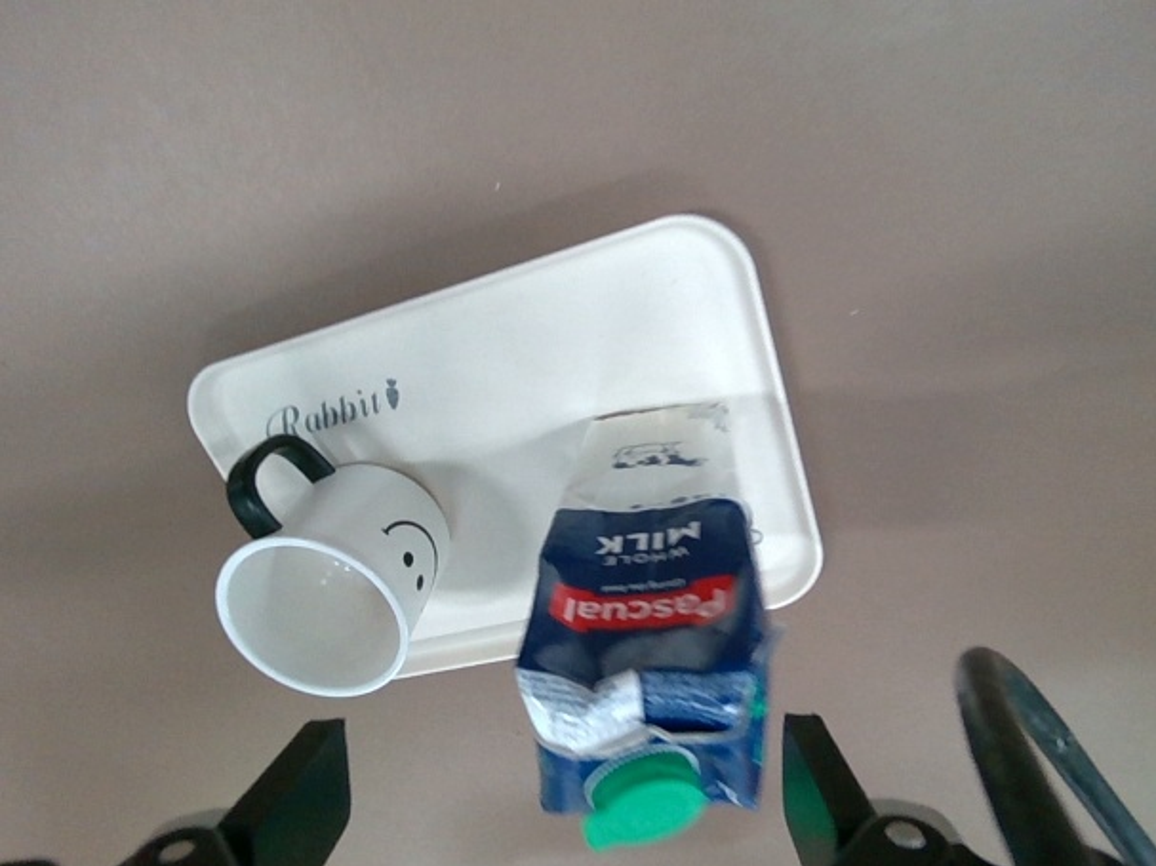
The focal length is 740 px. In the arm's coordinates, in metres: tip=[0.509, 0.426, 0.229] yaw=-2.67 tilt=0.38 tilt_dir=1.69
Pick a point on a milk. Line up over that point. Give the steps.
Milk: pixel (648, 617)
Spot straight below the gripper: (650, 374)
Offset right in the picture ≈ 0.014 m
Offset up in the picture ≈ -0.010 m
Picture right, in the arm's axes = (cos(yaw), sin(yaw)) = (cos(-2.67), sin(-2.67)) = (-0.891, -0.454)
Picture up, in the arm's axes = (-sin(yaw), cos(yaw)) = (0.454, -0.891)
Move = offset right × picture right + offset up × picture up = 0.014 × (-0.891, -0.454) + (-0.010) × (0.454, -0.891) = (-0.017, 0.003) m
Target = tip + move = (0.509, 0.426) + (-0.017, 0.003) = (0.492, 0.429) m
Distance to move = √((-0.017)² + 0.003²) = 0.017 m
Already lined up (within 0.02 m)? 0.017 < 0.02, so yes
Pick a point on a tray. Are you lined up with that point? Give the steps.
Tray: pixel (536, 364)
Spot straight below the gripper: (650, 374)
Offset right in the picture ≈ -0.056 m
Offset up in the picture ≈ 0.004 m
Picture right, in the arm's axes = (cos(yaw), sin(yaw)) = (cos(-2.67), sin(-2.67)) = (-0.891, -0.454)
Picture up, in the arm's axes = (-sin(yaw), cos(yaw)) = (0.454, -0.891)
Move = offset right × picture right + offset up × picture up = -0.056 × (-0.891, -0.454) + 0.004 × (0.454, -0.891) = (0.052, 0.022) m
Target = tip + move = (0.509, 0.426) + (0.052, 0.022) = (0.561, 0.448) m
Distance to move = √(0.052² + 0.022²) = 0.056 m
Lined up (within 0.02 m)? 0.056 ≥ 0.02, so no
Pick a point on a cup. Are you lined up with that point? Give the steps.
Cup: pixel (334, 581)
Spot straight below the gripper: (650, 374)
Offset right in the picture ≈ -0.168 m
Offset up in the picture ≈ -0.113 m
Picture right, in the arm's axes = (cos(yaw), sin(yaw)) = (cos(-2.67), sin(-2.67)) = (-0.891, -0.454)
Picture up, in the arm's axes = (-sin(yaw), cos(yaw)) = (0.454, -0.891)
Move = offset right × picture right + offset up × picture up = -0.168 × (-0.891, -0.454) + (-0.113) × (0.454, -0.891) = (0.098, 0.177) m
Target = tip + move = (0.509, 0.426) + (0.098, 0.177) = (0.607, 0.603) m
Distance to move = √(0.098² + 0.177²) = 0.202 m
Lined up (within 0.02 m)? 0.202 ≥ 0.02, so no
